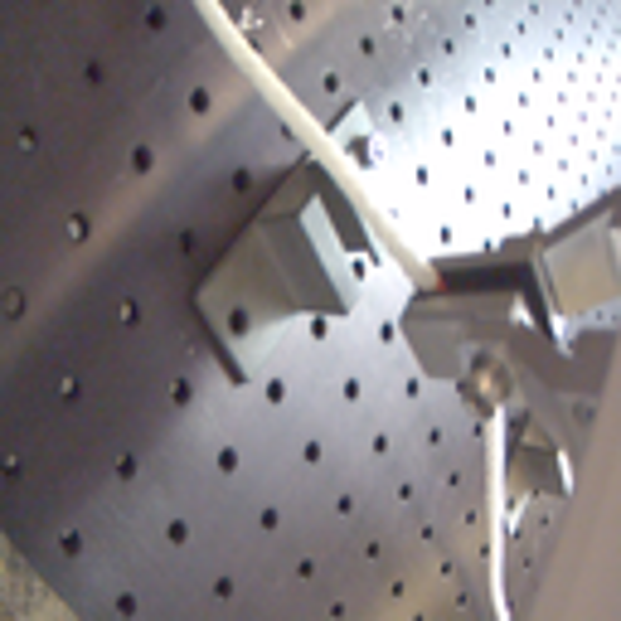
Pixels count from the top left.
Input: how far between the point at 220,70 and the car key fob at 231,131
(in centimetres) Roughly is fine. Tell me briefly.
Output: There isn't a car key fob in this view.
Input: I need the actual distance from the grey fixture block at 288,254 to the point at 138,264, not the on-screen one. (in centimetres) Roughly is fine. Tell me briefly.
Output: I get 5cm.
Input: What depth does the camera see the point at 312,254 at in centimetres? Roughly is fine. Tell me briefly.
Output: The point at 312,254 sits about 15cm away.
